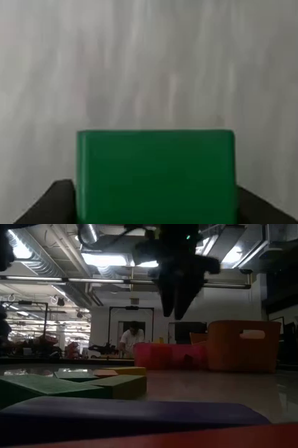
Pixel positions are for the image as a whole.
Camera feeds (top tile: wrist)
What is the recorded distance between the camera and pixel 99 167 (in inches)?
3.28

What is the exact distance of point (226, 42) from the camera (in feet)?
0.425

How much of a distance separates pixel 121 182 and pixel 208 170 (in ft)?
0.051

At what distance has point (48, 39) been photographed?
0.118 metres

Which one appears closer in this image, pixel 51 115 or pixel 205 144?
pixel 205 144

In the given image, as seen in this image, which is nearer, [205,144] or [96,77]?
[205,144]

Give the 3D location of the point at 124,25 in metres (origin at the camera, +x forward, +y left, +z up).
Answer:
(0.124, 0.007, 0.022)

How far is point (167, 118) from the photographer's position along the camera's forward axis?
12.3 centimetres

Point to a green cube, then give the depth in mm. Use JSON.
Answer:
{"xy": [154, 213], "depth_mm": 83}

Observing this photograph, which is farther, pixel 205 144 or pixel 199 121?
pixel 199 121

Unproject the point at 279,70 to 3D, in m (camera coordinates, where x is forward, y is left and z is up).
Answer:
(0.132, -0.034, 0.011)

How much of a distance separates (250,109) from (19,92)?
0.199 feet

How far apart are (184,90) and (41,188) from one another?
0.044m

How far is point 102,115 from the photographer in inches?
4.70

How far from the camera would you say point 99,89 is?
0.120 meters

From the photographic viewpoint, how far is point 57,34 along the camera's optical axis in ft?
0.391

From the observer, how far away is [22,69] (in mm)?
116

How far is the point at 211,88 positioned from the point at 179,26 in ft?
0.060
